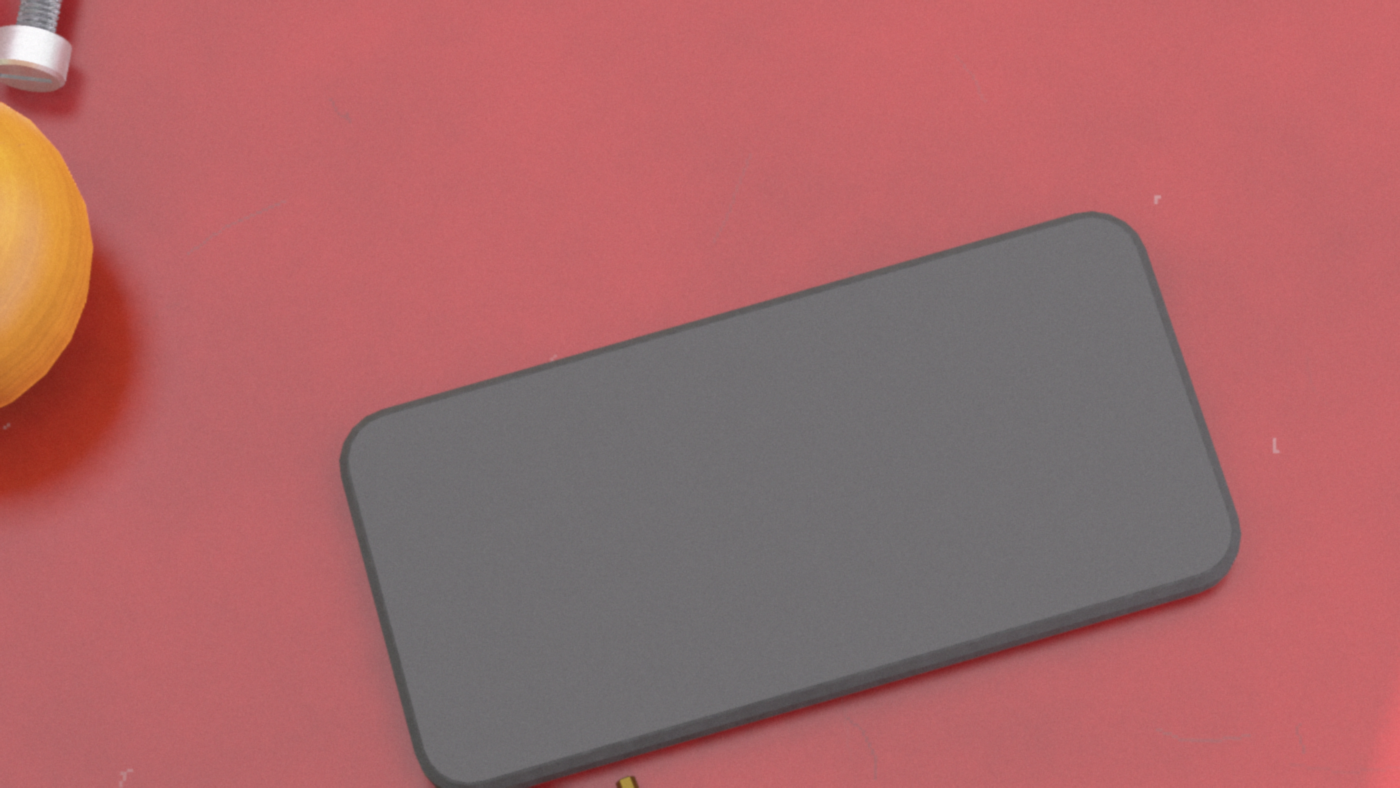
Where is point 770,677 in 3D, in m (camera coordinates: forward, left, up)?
(0.673, -0.013, -0.052)

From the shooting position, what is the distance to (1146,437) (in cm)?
68.4

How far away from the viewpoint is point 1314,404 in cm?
69.3

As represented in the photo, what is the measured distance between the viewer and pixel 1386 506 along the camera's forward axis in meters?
0.687

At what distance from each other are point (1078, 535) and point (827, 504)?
47mm

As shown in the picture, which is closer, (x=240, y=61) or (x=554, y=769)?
(x=554, y=769)

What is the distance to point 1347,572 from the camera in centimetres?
68.4

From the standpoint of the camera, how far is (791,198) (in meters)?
0.709

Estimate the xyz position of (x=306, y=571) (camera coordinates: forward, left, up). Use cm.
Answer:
(69.0, 7.4, -3.3)

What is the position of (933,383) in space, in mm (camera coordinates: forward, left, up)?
(689, -44, 2)

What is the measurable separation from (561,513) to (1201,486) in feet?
0.390

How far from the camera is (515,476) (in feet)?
2.251

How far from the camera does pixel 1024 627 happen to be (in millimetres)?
674

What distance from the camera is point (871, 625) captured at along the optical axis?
67.5 centimetres

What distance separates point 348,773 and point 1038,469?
140 millimetres

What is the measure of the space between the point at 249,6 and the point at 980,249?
0.502 ft

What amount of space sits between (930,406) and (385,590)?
0.351 feet

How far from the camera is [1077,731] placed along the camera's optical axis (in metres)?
0.676

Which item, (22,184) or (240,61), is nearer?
(22,184)
